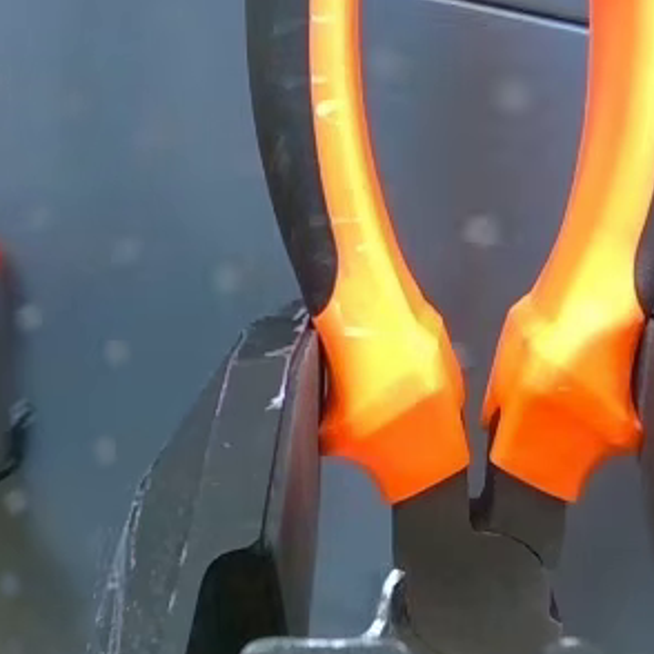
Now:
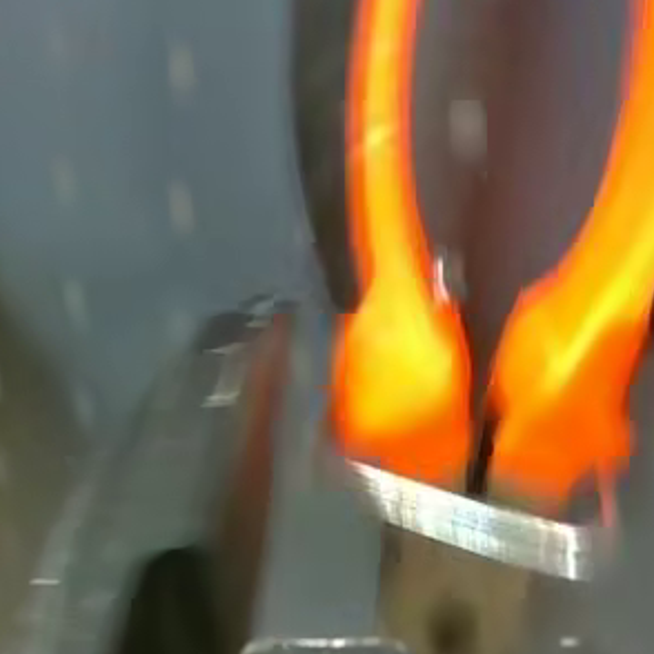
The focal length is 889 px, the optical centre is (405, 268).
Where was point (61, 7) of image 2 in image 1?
[125, 327]
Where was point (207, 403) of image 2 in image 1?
on the gripper
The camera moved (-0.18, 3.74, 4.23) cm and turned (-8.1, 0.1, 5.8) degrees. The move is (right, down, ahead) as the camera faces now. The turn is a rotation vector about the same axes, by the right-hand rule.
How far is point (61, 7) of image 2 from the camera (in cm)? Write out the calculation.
In image 1: (125, 327)
Lens distortion: small
Without the rotation = (125, 327) rotated by (8.1, -0.1, -5.8) degrees = (125, 229)
Shift in y = 229 − 7 = 222 px
Pixels from centre = 229 − 268 = -39 px
Depth = (focal length × move down − pixels from centre × move ahead) / shift = (889 × 3.74 − (-39) × 4.23) / 222 = (3324.86 − (-164.97)) / 222 = 3489.83 / 222 = 15.7 cm
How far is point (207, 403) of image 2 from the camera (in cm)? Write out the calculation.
In image 1: it moves with the camera, so can't triangulate
Depth by eye ≈ 10.7 cm
